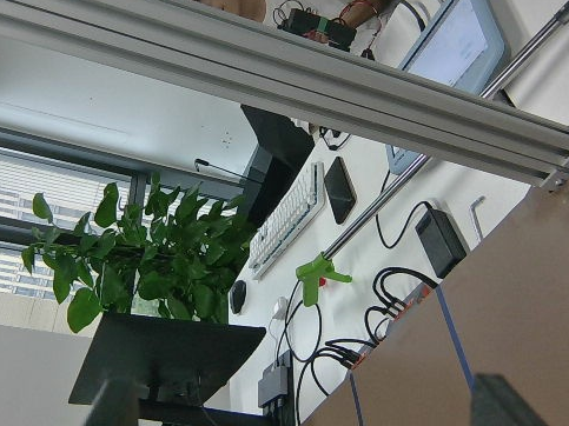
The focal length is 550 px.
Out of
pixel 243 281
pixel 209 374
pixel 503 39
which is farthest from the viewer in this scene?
pixel 243 281

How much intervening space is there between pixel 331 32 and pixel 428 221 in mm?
498

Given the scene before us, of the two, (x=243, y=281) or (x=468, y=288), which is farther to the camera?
(x=243, y=281)

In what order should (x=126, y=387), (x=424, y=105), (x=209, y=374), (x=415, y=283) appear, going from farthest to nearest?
1. (x=209, y=374)
2. (x=415, y=283)
3. (x=424, y=105)
4. (x=126, y=387)

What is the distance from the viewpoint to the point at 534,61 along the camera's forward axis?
74.6 cm

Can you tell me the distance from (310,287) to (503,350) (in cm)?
51.5

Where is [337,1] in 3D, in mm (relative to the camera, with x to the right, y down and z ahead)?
(144, -574, 1473)

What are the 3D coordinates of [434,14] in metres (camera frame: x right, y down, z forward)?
(0.275, -0.365, 1.006)

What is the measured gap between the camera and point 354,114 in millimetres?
469

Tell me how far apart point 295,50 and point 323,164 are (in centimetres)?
90.5

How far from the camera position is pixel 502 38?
30.22 inches

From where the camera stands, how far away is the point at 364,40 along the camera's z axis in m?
1.26

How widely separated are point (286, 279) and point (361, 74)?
1.00 meters

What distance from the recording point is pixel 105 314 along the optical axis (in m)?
0.97

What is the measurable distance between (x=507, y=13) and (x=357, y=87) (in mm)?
488

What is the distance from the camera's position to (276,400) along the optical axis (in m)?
1.25

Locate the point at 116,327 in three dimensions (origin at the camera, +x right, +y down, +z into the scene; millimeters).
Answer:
(-308, 210, 1000)

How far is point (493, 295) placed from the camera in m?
0.63

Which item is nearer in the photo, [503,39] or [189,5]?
[189,5]

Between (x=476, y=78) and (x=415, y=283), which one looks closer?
(x=476, y=78)

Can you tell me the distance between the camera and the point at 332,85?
0.45m

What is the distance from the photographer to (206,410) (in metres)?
1.21

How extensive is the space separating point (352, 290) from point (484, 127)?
24.49 inches
